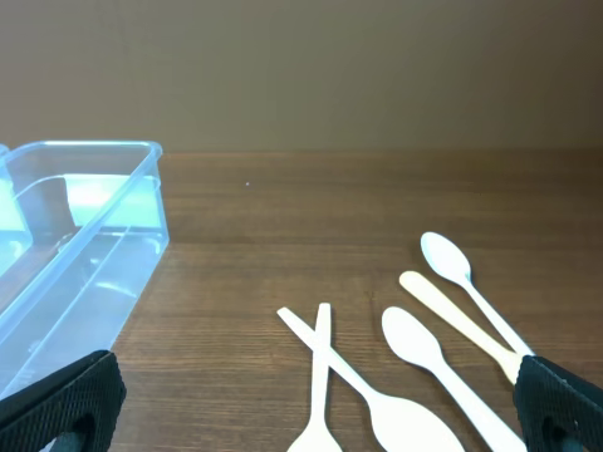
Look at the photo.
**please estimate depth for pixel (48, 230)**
Looks like 406 mm.

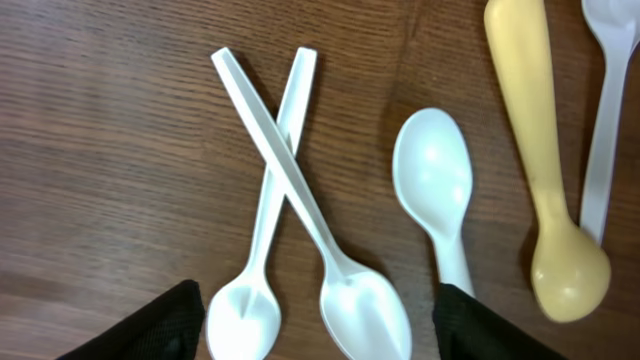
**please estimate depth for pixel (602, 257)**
Looks like 148 mm.

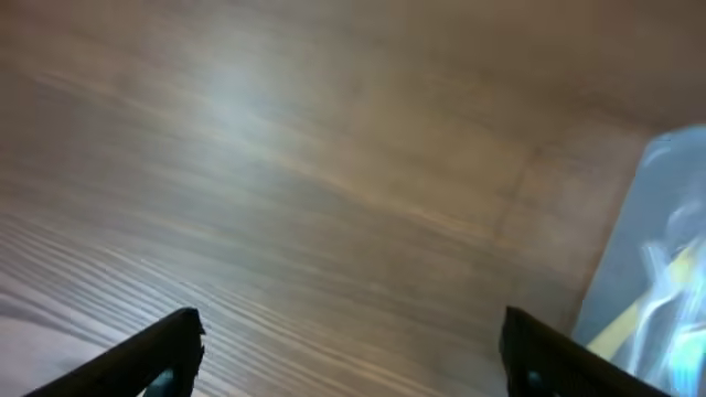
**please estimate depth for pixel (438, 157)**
Looks like 321 mm.

